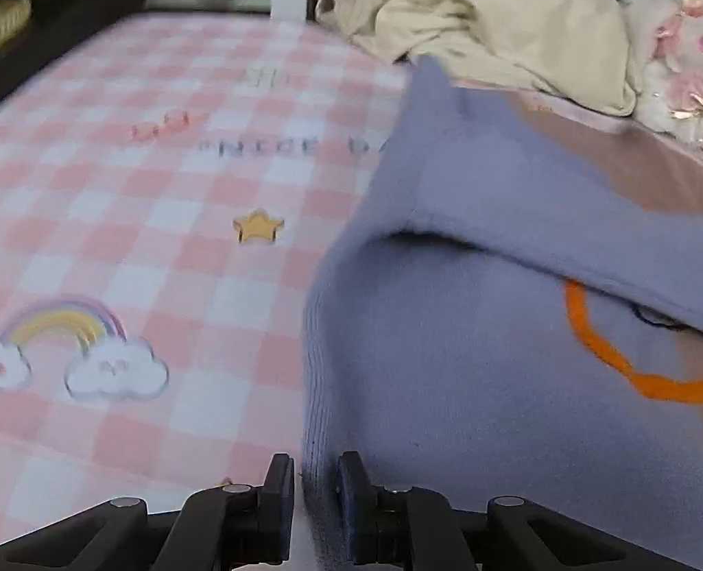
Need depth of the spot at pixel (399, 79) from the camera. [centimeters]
about 40.9 cm
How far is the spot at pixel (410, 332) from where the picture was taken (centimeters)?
about 19.1 cm
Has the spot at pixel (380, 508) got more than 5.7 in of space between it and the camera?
no
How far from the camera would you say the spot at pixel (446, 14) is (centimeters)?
about 43.1 cm
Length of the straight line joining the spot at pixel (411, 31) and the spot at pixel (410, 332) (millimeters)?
about 345 mm
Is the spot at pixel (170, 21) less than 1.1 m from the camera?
yes
